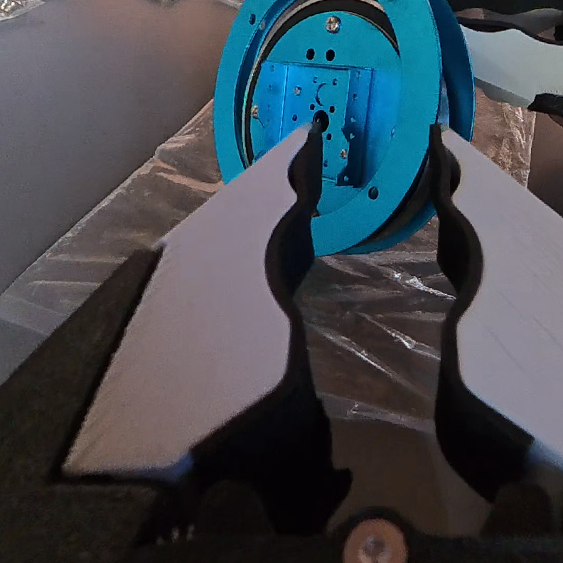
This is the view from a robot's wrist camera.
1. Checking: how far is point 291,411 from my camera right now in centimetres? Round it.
7
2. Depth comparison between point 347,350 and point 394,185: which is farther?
point 347,350
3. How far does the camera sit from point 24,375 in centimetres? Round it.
8
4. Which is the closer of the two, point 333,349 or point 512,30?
point 512,30
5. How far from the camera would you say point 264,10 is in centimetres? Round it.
20
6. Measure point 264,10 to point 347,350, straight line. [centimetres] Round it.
13
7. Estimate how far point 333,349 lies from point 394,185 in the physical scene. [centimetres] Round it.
7
